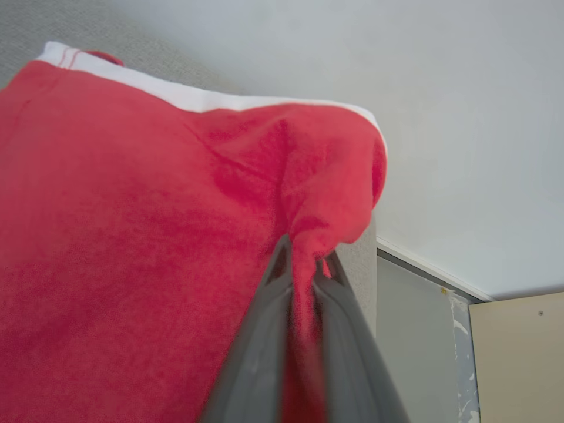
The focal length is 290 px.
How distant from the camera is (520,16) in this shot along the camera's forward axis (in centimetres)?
26.7

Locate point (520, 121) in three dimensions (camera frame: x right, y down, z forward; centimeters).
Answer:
(30.9, -11.8, 34.4)

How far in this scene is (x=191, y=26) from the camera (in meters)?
0.363

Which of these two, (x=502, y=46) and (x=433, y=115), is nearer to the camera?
(x=502, y=46)

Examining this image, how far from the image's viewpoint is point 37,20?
0.212 m

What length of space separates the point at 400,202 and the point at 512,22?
11.83 inches

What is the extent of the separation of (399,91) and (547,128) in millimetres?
202

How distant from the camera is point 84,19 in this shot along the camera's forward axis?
23.6cm

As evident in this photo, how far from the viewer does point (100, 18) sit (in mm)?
244

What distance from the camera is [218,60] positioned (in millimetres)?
390

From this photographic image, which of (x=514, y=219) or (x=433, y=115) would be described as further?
(x=514, y=219)

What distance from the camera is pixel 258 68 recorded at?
1.265 feet

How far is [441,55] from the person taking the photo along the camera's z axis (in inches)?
12.46

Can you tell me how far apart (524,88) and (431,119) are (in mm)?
108

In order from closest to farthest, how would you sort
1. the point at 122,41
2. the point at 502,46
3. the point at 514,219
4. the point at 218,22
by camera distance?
the point at 122,41
the point at 502,46
the point at 218,22
the point at 514,219

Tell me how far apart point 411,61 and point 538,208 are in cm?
34.6

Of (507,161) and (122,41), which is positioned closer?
(122,41)

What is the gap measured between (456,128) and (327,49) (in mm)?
202

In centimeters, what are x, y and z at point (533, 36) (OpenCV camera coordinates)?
(26.1, -18.4, 27.6)

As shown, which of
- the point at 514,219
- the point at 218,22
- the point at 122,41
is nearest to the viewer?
the point at 122,41

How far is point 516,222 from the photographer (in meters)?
0.474

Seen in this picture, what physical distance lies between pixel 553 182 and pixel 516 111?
0.507 ft

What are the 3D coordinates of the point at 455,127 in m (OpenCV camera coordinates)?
(0.236, -0.116, 0.376)
